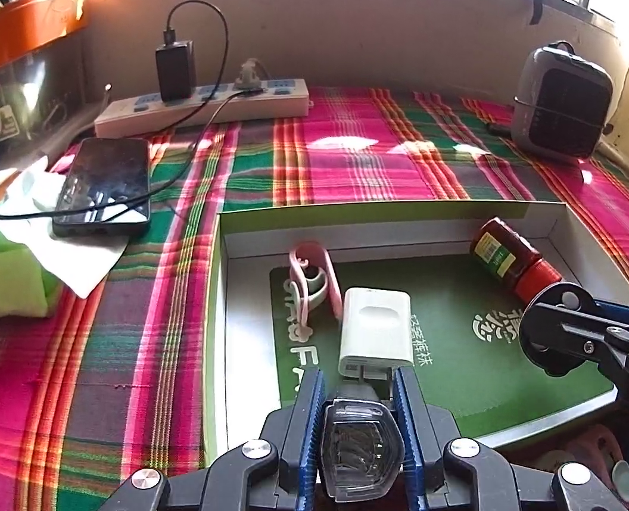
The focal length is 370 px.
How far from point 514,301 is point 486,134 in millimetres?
281

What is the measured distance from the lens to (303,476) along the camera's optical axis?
7.0 cm

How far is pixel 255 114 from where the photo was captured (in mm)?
384

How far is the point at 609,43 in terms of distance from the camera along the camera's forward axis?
0.412 metres

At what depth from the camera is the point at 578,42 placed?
427 mm

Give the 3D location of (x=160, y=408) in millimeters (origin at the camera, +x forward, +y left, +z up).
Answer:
(152, 75, -70)

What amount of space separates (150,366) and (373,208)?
0.151 m

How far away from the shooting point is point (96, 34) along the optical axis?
43.2 centimetres

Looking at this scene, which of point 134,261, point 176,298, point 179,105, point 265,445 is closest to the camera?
point 265,445

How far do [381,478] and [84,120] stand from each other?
57.9cm

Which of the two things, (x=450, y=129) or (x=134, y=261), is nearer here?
(x=134, y=261)

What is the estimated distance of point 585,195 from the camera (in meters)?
0.314

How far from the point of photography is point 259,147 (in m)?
0.333

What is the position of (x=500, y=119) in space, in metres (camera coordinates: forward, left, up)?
(0.448, -0.258, 0.200)

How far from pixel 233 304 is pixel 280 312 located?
0.027 meters

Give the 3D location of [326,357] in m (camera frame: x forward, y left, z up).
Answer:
(0.172, -0.005, -0.049)

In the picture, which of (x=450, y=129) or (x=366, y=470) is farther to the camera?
(x=450, y=129)

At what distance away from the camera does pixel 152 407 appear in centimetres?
15.3

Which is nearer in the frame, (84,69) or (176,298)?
(176,298)

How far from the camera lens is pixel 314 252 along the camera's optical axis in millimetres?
202

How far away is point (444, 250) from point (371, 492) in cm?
17.4

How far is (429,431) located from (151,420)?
0.131m

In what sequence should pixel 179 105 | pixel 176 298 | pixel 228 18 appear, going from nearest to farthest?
pixel 176 298 → pixel 179 105 → pixel 228 18
